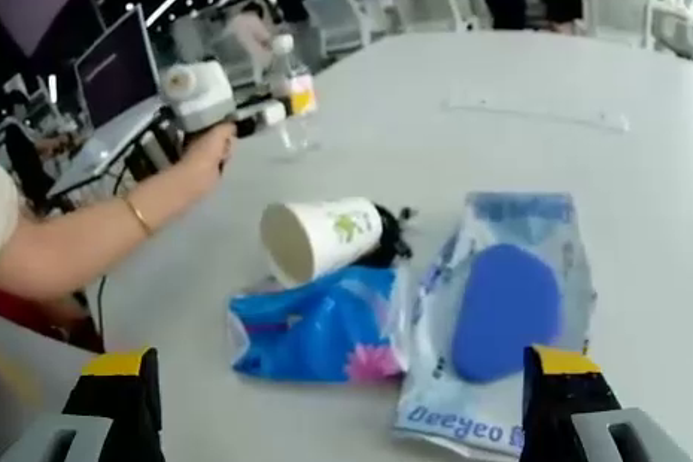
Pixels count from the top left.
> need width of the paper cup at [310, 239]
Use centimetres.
5.1 cm
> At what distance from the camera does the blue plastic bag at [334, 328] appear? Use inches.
7.7 in
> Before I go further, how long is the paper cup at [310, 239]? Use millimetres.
92 mm
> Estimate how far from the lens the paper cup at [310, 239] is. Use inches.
8.4 in
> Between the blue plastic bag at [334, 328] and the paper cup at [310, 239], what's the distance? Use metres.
0.062 m
